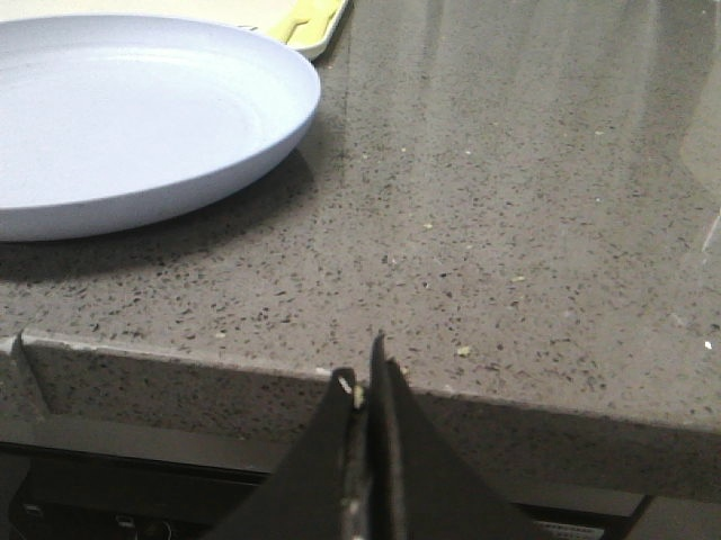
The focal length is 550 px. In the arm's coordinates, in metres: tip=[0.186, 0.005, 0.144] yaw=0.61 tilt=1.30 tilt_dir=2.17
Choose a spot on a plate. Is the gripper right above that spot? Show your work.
Plate: at (141, 118)
Going straight down, the gripper lands at: (365, 505)
Offset right in the picture ≈ -0.117 m
Offset up in the picture ≈ 0.208 m
Picture right, in the arm's axes = (cos(yaw), sin(yaw)) = (cos(0.61), sin(0.61)) = (0.820, 0.573)
Picture up, in the arm's axes = (-sin(yaw), cos(yaw)) = (-0.573, 0.820)
Move = offset right · picture right + offset up · picture up = -0.117 · (0.820, 0.573) + 0.208 · (-0.573, 0.820) = (-0.215, 0.104) m
Goal = tip + move = (0.186, 0.005) + (-0.215, 0.104) = (-0.029, 0.109) m
Distance to move = √((-0.215)² + 0.104²) = 0.239 m
Lined up (within 0.02 m)? 0.239 ≥ 0.02, so no
